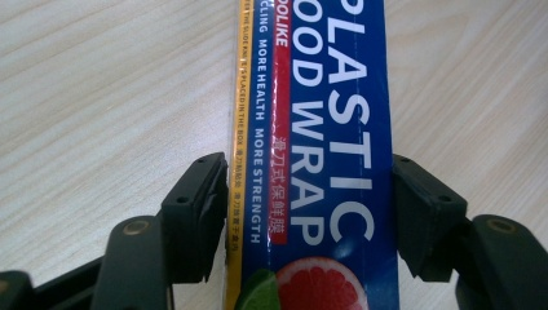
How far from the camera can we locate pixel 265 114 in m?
0.071

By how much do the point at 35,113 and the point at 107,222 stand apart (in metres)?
0.058

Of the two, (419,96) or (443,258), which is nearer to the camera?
(443,258)

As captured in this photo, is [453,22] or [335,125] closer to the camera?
[335,125]

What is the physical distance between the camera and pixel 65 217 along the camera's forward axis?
0.380 ft

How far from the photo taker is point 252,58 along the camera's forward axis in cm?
7.5

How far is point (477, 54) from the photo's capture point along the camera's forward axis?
0.547 feet

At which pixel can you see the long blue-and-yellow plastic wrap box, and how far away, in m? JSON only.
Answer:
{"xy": [317, 129], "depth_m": 0.072}

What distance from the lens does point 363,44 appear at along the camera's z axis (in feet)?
0.266

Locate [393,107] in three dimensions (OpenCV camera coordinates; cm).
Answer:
(6.4, -2.6, 15.1)

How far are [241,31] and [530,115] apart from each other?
183mm

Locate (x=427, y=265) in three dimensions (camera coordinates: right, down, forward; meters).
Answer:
(0.038, 0.027, 0.068)

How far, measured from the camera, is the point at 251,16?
0.078 meters

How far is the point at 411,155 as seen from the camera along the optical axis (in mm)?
148

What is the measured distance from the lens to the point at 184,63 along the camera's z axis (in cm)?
13.6

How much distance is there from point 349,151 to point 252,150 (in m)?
0.025

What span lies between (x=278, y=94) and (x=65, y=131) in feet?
0.345

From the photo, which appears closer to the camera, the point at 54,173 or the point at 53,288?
the point at 53,288
